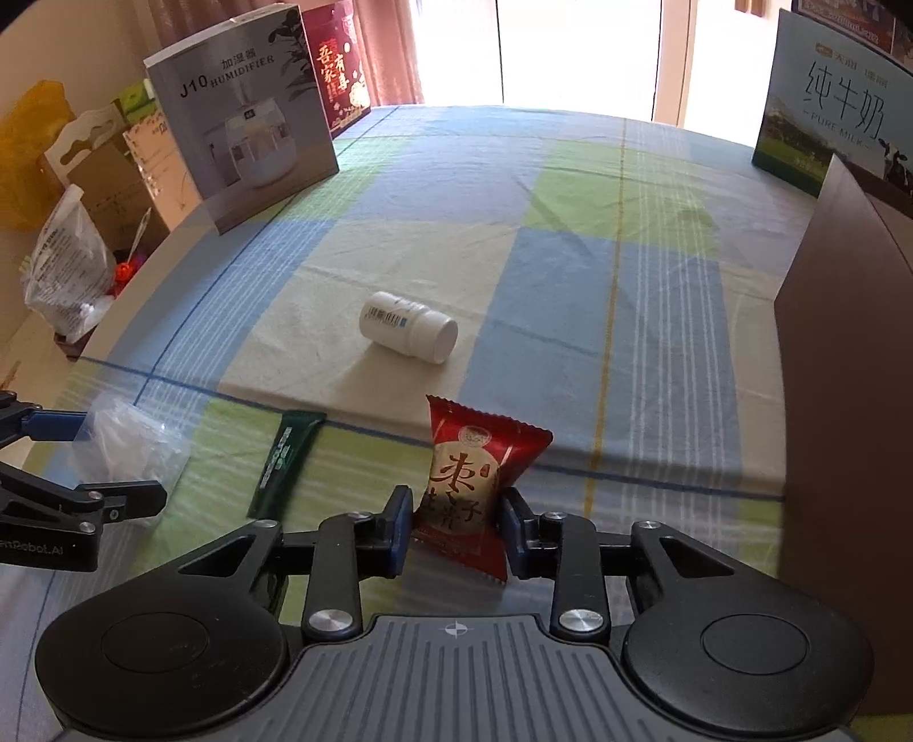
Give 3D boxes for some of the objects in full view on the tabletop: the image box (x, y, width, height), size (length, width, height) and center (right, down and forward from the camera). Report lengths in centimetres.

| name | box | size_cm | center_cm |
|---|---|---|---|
| white plastic bottle | [359, 292, 99, 72] | [4.7, 2.2, 2.7] | [-2.5, -1.8, 21.6] |

